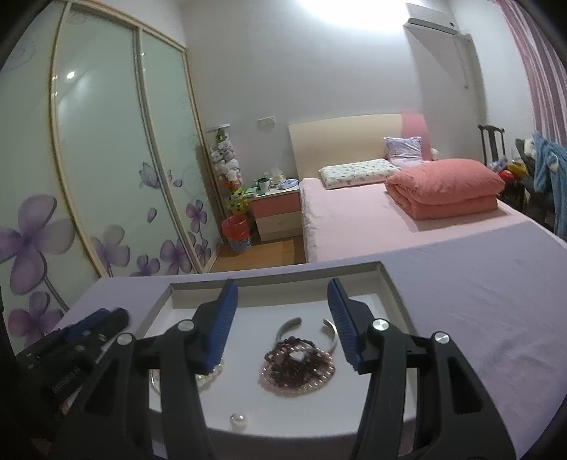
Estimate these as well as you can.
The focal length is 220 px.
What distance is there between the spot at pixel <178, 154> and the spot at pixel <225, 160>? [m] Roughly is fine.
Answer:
The actual distance between the spot at pixel <178, 154> and the spot at pixel <225, 160> is close to 0.5 metres.
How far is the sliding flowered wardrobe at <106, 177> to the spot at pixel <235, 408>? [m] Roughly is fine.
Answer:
The sliding flowered wardrobe at <106, 177> and the spot at pixel <235, 408> are 1.2 metres apart.
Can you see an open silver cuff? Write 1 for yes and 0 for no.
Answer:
1
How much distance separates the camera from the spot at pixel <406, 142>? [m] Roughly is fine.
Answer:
The depth of the spot at pixel <406, 142> is 1.7 metres.
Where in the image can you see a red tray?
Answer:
This image doesn't seem to have a red tray in it.
